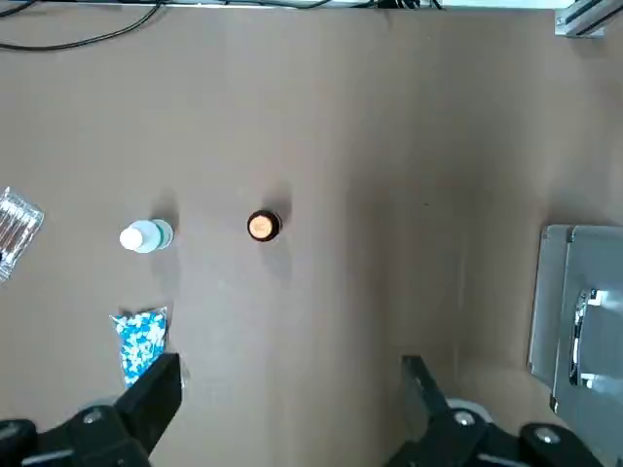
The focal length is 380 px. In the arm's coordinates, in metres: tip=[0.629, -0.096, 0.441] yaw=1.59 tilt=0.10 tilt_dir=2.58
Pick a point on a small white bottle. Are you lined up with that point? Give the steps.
Small white bottle: at (143, 235)
Going straight down, the gripper lands at: (297, 258)
Error right in the picture ≈ -0.204 m
Error up in the picture ≈ 0.041 m
Picture right, in the arm's axes = (cos(yaw), sin(yaw)) = (cos(1.59), sin(1.59)) = (-0.019, 1.000)
Picture up, in the arm's axes = (-sin(yaw), cos(yaw)) = (-1.000, -0.019)
Move = error right · picture right + error up · picture up = -0.204 · (-0.019, 1.000) + 0.041 · (-1.000, -0.019) = (-0.037, -0.205) m
New position = tip + move = (0.629, -0.096) + (-0.037, -0.205) = (0.592, -0.301) m
Distance to move = √((-0.037)² + (-0.205)²) = 0.208 m
Lined up (within 0.02 m)? 0.208 ≥ 0.02, so no
